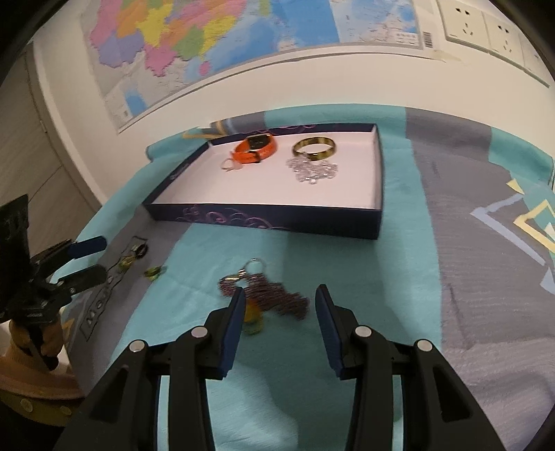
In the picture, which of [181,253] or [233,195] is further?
[233,195]

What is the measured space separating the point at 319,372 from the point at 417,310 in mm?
74

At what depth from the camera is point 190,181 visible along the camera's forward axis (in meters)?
0.32

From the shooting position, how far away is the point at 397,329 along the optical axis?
0.357 feet

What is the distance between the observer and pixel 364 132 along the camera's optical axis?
25.4 cm

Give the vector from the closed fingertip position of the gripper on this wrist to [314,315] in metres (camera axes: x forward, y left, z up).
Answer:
(0.004, -0.022, -0.013)

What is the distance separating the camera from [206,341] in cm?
7.2

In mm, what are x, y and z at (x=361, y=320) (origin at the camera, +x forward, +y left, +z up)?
(121, -53, -51)

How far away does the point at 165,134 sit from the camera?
499 millimetres

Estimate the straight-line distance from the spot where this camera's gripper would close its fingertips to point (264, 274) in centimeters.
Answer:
3.8

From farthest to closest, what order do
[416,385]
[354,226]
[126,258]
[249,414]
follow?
[126,258], [354,226], [249,414], [416,385]

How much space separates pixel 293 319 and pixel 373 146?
0.25 m

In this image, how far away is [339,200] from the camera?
199mm

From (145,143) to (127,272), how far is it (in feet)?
1.84

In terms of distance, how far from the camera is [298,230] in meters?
0.18

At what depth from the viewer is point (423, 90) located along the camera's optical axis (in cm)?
21.5

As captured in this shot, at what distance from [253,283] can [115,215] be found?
0.37 meters

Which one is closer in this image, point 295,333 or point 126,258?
point 295,333

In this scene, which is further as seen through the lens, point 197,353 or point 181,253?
point 181,253

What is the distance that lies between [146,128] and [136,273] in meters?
0.54

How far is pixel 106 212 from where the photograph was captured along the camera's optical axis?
1.215 feet

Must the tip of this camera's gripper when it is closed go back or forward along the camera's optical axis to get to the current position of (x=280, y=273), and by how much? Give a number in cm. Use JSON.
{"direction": "forward", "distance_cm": 3.3}

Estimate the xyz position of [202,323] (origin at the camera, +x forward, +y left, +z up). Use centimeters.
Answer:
(14.7, 5.9, -6.5)

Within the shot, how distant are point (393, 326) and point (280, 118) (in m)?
0.37

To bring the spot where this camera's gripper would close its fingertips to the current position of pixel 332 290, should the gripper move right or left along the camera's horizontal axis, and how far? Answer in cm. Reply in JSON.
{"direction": "right", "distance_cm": 3.6}

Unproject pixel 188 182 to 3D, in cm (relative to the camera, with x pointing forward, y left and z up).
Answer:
(31.4, 14.7, 9.3)

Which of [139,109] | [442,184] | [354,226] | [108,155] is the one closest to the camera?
[354,226]
